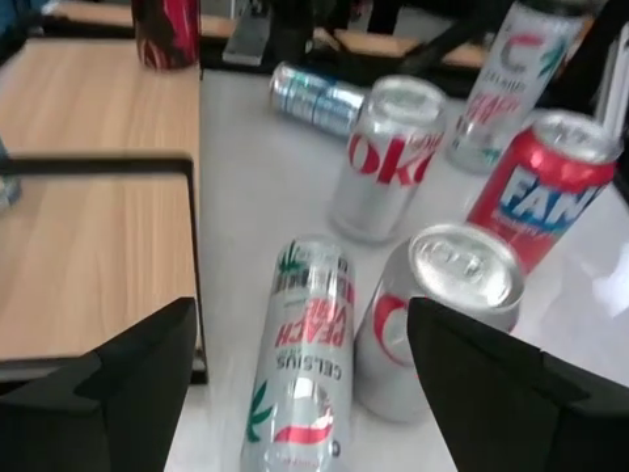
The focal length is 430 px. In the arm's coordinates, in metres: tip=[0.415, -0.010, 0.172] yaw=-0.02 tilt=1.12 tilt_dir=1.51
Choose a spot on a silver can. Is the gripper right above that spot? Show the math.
Silver can: at (302, 397)
Where the gripper would land: (263, 464)
Gap right in the image ~ 0.018 m
Gap up in the image ~ 0.028 m
Image right, in the arm's axes = (cos(yaw), sin(yaw)) = (cos(-0.02), sin(-0.02)) = (1.000, -0.020)
Image up, in the arm's axes = (-sin(yaw), cos(yaw)) = (0.020, 1.000)
Move = gap right * image right + gap up * image up = 0.018 * (1.000, -0.020) + 0.028 * (0.020, 1.000) = (0.019, 0.028) m
New position = tip + move = (0.415, -0.010) + (0.019, 0.028) = (0.434, 0.018) m
Distance to move = sqrt(0.019**2 + 0.028**2) = 0.034 m
Lined up (within 0.02 m)? 0.034 >= 0.02, so no
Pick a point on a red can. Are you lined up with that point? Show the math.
Red can: at (554, 171)
Where the gripper would land: (263, 464)
Gap right in the image ~ 0.182 m
Gap up in the image ~ 0.157 m
Image right, in the arm's axes = (cos(yaw), sin(yaw)) = (cos(-0.02), sin(-0.02)) = (1.000, -0.020)
Image up, in the arm's axes = (-sin(yaw), cos(yaw)) = (0.020, 1.000)
Move = gap right * image right + gap up * image up = 0.182 * (1.000, -0.020) + 0.157 * (0.020, 1.000) = (0.185, 0.153) m
New position = tip + move = (0.415, -0.010) + (0.185, 0.153) = (0.600, 0.143) m
Distance to move = sqrt(0.185**2 + 0.153**2) = 0.240 m
Lined up (within 0.02 m)? 0.240 >= 0.02, so no
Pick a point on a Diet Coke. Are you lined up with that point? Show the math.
Diet Coke: at (401, 125)
Where the gripper would land: (263, 464)
Gap right in the image ~ 0.087 m
Gap up in the image ~ 0.190 m
Image right, in the arm's axes = (cos(yaw), sin(yaw)) = (cos(-0.02), sin(-0.02)) = (1.000, -0.020)
Image up, in the arm's axes = (-sin(yaw), cos(yaw)) = (0.020, 1.000)
Move = gap right * image right + gap up * image up = 0.087 * (1.000, -0.020) + 0.190 * (0.020, 1.000) = (0.091, 0.188) m
New position = tip + move = (0.415, -0.010) + (0.091, 0.188) = (0.506, 0.178) m
Distance to move = sqrt(0.091**2 + 0.188**2) = 0.209 m
Lined up (within 0.02 m)? 0.209 >= 0.02, so no
